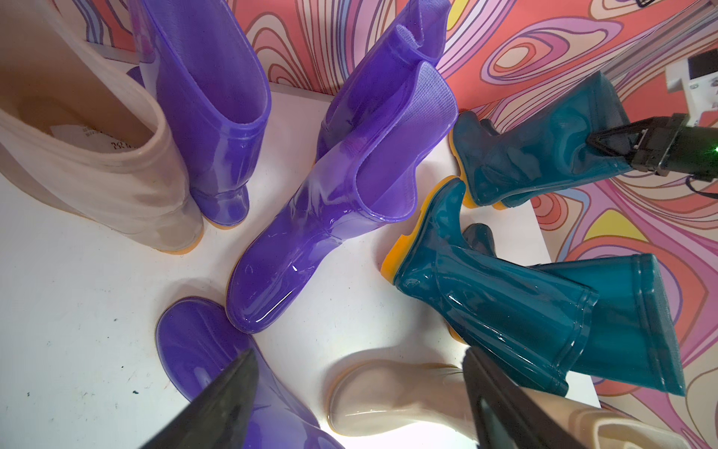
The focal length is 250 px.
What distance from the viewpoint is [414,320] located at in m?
0.454

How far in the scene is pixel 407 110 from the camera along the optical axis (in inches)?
8.05

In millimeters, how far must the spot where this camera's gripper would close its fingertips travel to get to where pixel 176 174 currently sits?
156

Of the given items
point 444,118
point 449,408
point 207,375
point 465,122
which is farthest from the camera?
point 465,122

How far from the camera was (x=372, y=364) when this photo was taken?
37.5 centimetres

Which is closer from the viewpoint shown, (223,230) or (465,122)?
(223,230)

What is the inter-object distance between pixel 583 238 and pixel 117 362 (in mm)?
951

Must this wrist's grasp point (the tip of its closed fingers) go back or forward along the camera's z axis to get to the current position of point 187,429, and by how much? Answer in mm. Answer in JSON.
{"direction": "back", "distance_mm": 36}

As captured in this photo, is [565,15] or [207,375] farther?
[565,15]

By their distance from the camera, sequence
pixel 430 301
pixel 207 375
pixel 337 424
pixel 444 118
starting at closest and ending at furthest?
1. pixel 444 118
2. pixel 207 375
3. pixel 337 424
4. pixel 430 301

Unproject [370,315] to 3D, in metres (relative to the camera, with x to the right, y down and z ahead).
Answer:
(0.018, 0.149, 0.421)

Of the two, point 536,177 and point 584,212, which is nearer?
point 536,177

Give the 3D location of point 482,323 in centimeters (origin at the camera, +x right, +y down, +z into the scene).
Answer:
(17.7, 13.9, 36.2)

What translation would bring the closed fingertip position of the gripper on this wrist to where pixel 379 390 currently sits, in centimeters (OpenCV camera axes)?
(2.7, 16.6, 24.7)

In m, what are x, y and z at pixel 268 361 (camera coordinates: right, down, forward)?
(-0.124, 0.178, 0.339)

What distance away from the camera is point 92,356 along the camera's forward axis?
27.2 centimetres

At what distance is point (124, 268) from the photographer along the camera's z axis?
1.000ft

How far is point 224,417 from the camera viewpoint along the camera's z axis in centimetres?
7.4

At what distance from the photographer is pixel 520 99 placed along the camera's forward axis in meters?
0.674

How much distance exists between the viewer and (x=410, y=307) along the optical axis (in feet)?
1.503

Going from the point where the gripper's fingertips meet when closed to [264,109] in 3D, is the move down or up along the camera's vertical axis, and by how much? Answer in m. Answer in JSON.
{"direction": "up", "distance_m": 0.112}

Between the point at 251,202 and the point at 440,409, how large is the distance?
0.371 m

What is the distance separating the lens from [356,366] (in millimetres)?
386

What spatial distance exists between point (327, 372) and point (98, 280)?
0.994 ft

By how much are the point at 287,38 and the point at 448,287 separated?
46.5 cm

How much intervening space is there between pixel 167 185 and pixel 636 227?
0.862m

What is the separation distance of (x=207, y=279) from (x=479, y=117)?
2.466ft
